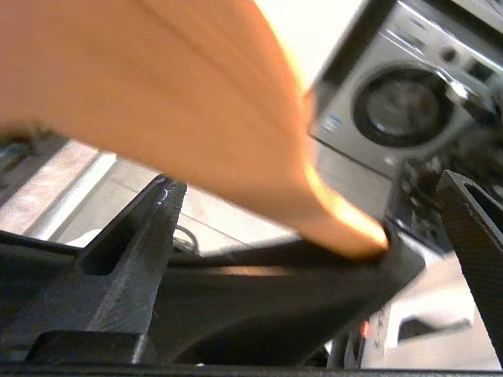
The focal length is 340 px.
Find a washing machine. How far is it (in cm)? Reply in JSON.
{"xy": [425, 79], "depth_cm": 131.4}
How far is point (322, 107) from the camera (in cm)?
158.1
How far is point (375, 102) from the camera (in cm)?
146.5
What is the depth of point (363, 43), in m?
1.31
